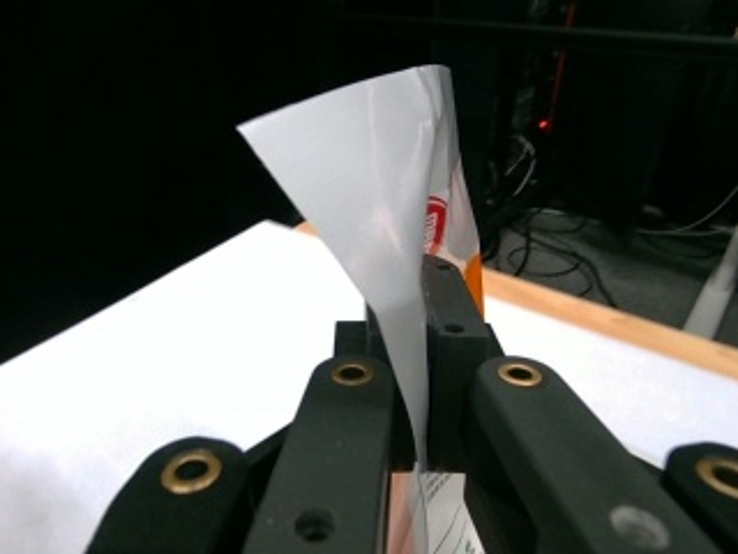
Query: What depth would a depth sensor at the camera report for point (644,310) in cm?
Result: approx. 139.5 centimeters
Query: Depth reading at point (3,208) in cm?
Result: approx. 77.3 centimeters
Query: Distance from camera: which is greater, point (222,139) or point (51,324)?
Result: point (222,139)
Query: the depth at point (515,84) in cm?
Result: approx. 166.1 centimeters
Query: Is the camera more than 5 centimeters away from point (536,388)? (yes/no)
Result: yes
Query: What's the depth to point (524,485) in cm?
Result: approx. 5.7 centimeters
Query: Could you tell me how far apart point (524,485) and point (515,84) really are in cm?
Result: approx. 179.7 centimeters
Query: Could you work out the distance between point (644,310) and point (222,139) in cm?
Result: approx. 119.8 centimeters
